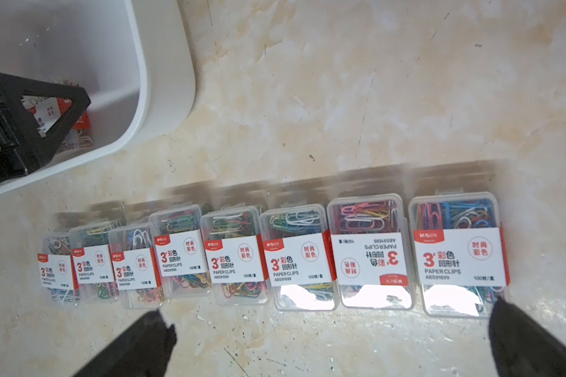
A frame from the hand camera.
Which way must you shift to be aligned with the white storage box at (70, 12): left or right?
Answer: left
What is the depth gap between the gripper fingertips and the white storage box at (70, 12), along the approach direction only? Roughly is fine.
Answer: 29 cm
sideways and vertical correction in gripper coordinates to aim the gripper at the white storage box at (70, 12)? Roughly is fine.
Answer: left by 26 cm, up by 5 cm
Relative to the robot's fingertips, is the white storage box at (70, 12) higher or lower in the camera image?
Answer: higher
